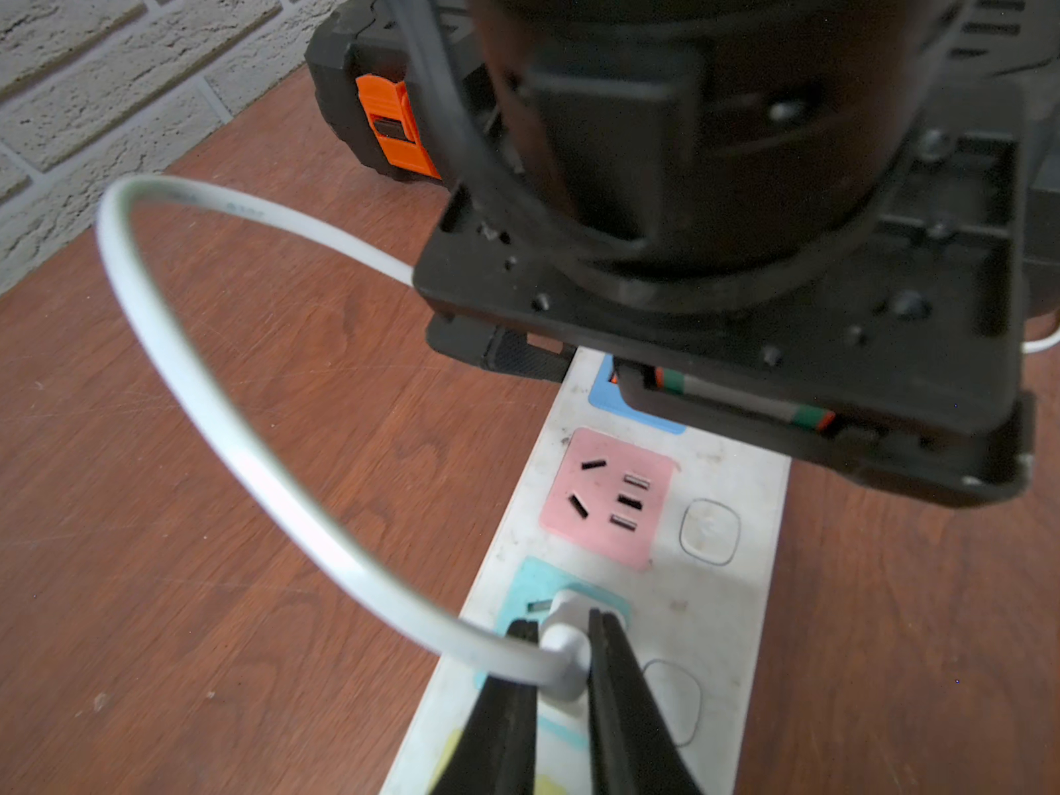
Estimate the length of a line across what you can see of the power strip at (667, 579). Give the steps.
Actual span ≈ 7.8 cm
Edge pixels: (507, 508), (763, 622)
Span in pixels = √((763 − 507)² + (622 − 508)²) = 280 px
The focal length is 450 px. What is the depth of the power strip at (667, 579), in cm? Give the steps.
Depth = focal length × actual span / span in pixels = 450 × 7.8 / 280 = 12.5 cm
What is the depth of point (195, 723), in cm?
15.2
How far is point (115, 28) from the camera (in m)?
0.351
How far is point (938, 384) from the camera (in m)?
0.065
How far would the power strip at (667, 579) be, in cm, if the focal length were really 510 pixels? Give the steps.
Depth = focal length × actual span / span in pixels = 510 × 7.8 / 280 = 14.2 cm
